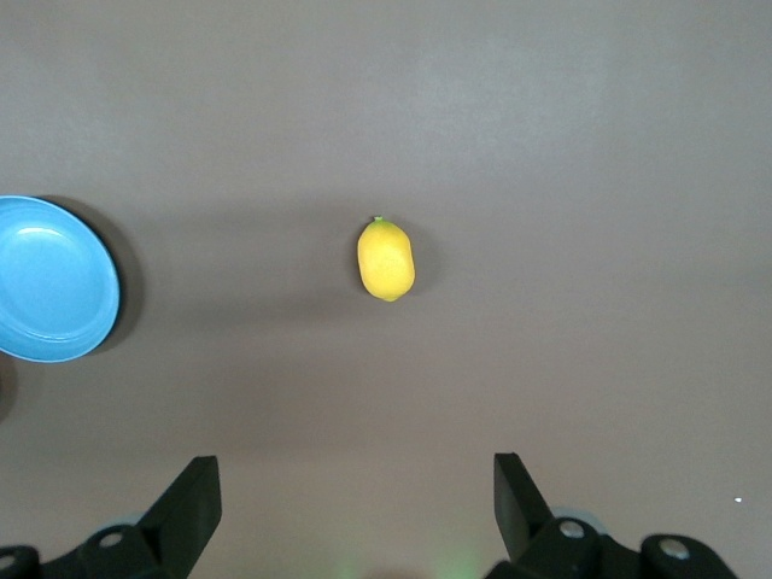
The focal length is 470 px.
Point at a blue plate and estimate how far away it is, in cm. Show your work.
Pixel: (60, 294)
Endpoints: (59, 208), (59, 361)
Size in the image = 361 - 208 = 153 px
Actual size ~ 18.3 cm
Distance from the camera = focal length * actual size / size in the image = 470 * 18.3 / 153 = 56.2 cm
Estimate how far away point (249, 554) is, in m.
0.66
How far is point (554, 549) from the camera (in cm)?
9.8
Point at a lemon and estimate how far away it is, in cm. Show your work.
Pixel: (387, 270)
Endpoints: (378, 216), (392, 300)
Size in the image = sqrt((392 - 378)**2 + (300 - 216)**2) = 85 px
Actual size ~ 9.2 cm
Distance from the camera = focal length * actual size / size in the image = 470 * 9.2 / 85 = 50.9 cm
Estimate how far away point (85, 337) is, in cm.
55.0
